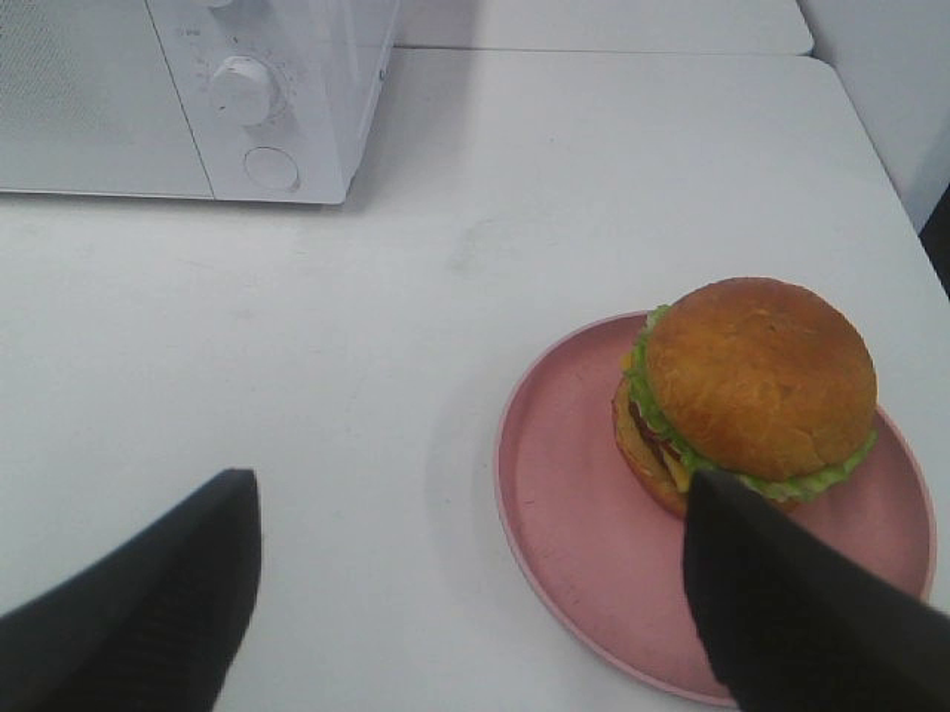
Tell me how wide the button at [272, 169] is.
(A) 6 centimetres
(B) 10 centimetres
(C) 2 centimetres
(D) 3 centimetres
(D) 3 centimetres
How far does the camera sit from the burger?
(A) 22 centimetres
(B) 15 centimetres
(C) 31 centimetres
(C) 31 centimetres
Please tell me whether the microwave or the pink plate is farther from the camera.
(A) the microwave
(B) the pink plate
(A) the microwave
What's the camera depth reading for the button at [272, 169]?
(A) 50 centimetres
(B) 28 centimetres
(A) 50 centimetres
Please give distance of the burger at [750, 381] from the button at [272, 169].
(A) 73 centimetres
(B) 16 centimetres
(C) 34 centimetres
(C) 34 centimetres
